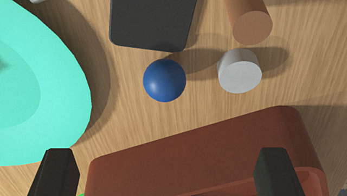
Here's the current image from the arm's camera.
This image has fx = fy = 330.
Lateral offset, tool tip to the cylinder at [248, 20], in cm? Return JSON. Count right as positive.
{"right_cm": 6.0}
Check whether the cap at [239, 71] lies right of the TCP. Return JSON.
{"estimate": true}
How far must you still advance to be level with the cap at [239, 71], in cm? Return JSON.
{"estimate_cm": 16.5}
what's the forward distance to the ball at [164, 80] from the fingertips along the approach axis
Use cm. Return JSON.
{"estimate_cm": 14.7}
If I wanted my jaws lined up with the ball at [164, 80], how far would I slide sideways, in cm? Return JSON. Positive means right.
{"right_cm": -0.3}
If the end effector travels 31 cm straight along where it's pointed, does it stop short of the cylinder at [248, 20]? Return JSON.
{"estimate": false}
